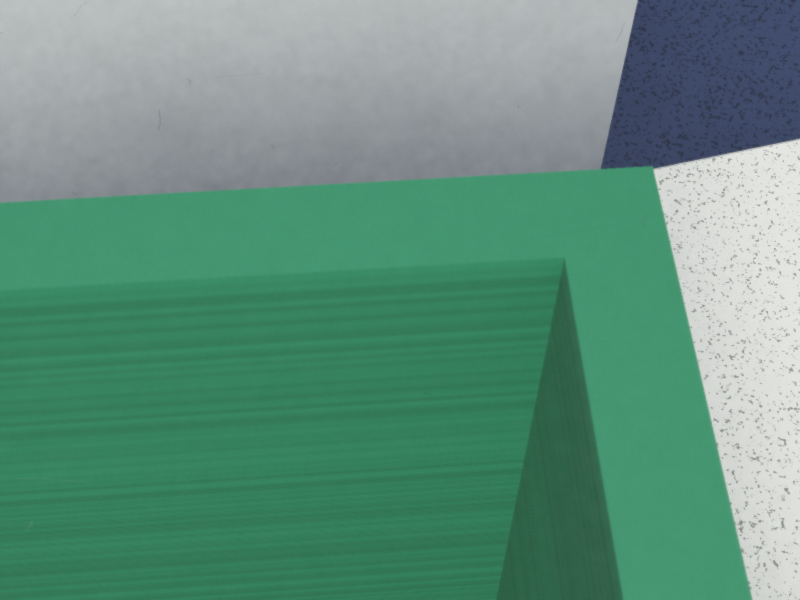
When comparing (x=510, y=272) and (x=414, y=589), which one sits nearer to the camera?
(x=510, y=272)

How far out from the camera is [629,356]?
0.461ft

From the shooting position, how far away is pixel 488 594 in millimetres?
252

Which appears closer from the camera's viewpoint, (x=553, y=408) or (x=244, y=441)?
(x=553, y=408)

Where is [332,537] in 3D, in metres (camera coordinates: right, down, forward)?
(-0.012, 0.043, 0.220)

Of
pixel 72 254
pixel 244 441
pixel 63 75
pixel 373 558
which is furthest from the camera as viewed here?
pixel 63 75

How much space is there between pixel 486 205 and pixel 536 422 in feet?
0.139

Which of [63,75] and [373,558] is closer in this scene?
[373,558]

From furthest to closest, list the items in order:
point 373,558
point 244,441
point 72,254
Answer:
point 373,558, point 244,441, point 72,254

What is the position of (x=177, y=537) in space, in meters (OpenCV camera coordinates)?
(-0.039, 0.042, 0.215)

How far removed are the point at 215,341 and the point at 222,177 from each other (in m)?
0.686

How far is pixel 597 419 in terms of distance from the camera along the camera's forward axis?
13.6cm

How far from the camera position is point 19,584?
229mm

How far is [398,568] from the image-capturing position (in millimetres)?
236

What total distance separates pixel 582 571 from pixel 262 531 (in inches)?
3.21

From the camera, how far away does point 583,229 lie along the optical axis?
0.493 ft

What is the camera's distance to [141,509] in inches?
8.00

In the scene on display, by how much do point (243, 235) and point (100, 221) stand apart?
18 millimetres

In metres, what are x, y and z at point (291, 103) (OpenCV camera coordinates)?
(-0.070, -0.127, 0.788)

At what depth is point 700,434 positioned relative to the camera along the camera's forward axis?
0.444ft

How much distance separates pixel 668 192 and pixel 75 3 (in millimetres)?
426

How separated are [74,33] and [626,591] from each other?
63.3cm

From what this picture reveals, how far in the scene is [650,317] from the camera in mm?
144
